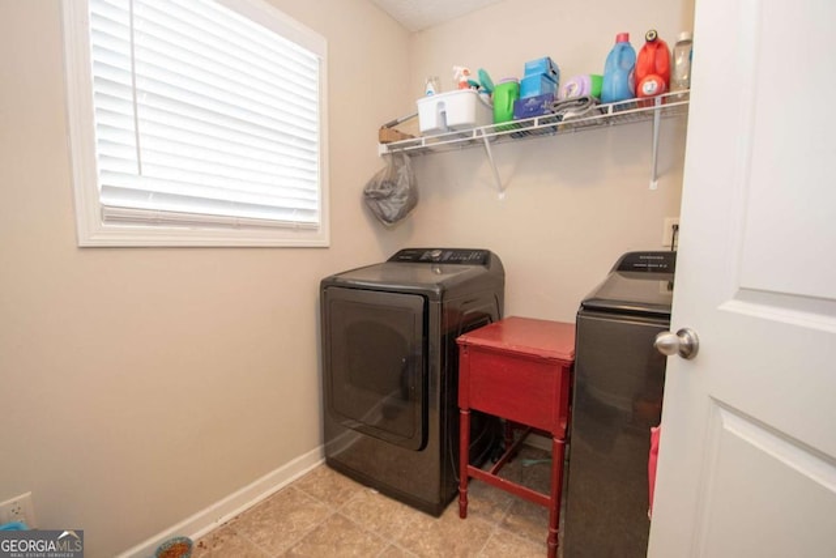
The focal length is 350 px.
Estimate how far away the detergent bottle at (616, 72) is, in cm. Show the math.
Endpoints: (621, 32), (616, 102)
True size: about 28.2 cm
Apparent size = sqrt((621 - 616)^2 + (102 - 32)^2) = 70 px
Depth = focal length * true size / apparent size = 350 * 28.2 / 70 = 141.0 cm
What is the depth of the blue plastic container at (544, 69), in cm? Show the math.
Endpoints: (524, 66), (560, 71)
True size: about 17.0 cm
Apparent size = sqrt((560 - 524)^2 + (71 - 66)^2) = 36 px
Depth = focal length * true size / apparent size = 350 * 17.0 / 36 = 165.3 cm
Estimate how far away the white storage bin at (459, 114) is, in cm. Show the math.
Endpoints: (418, 116), (491, 105)
True size: about 36.2 cm
Apparent size = sqrt((491 - 418)^2 + (116 - 105)^2) = 74 px
Depth = focal length * true size / apparent size = 350 * 36.2 / 74 = 171.2 cm
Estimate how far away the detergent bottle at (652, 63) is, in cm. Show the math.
Endpoints: (651, 29), (651, 97)
True size: about 26.0 cm
Apparent size = 97 - 29 = 68 px
Depth = focal length * true size / apparent size = 350 * 26.0 / 68 = 133.8 cm
